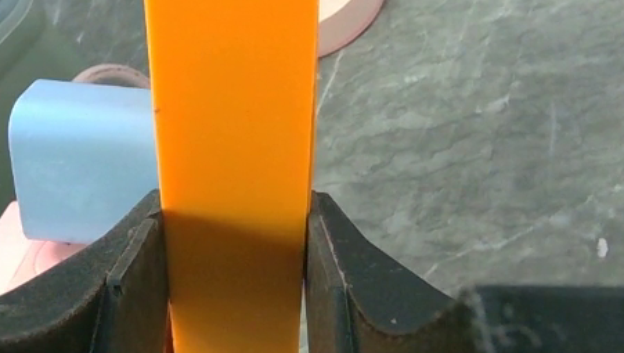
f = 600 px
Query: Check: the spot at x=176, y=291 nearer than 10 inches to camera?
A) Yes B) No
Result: A)
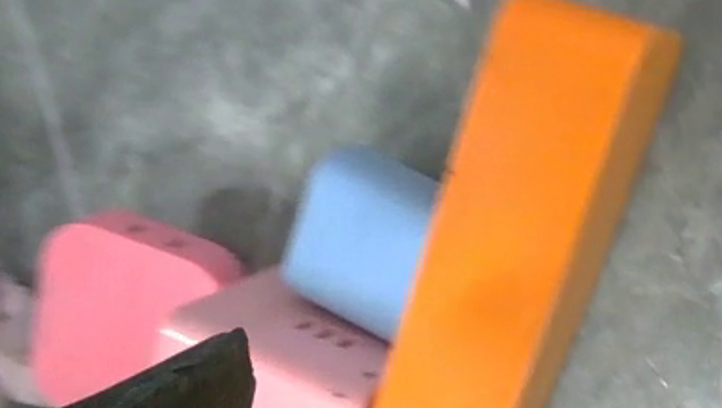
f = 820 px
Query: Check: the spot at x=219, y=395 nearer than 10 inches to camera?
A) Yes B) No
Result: A)
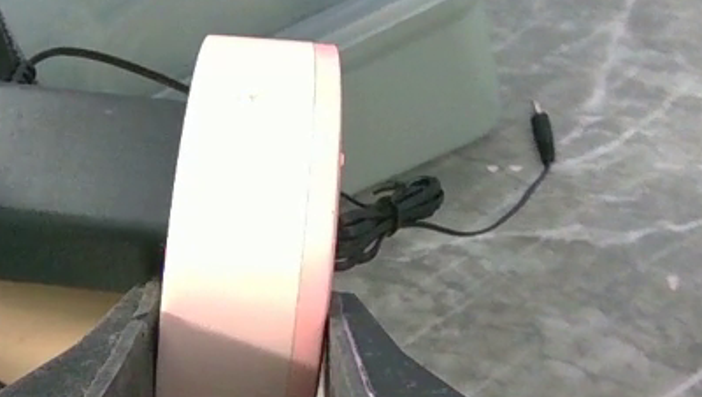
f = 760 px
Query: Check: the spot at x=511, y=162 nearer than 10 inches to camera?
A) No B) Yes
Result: A)
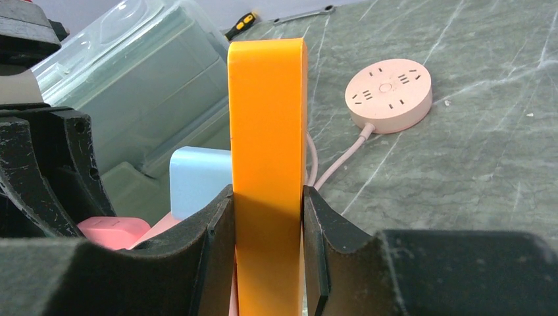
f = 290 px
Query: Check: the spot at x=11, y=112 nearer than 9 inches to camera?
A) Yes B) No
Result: A)
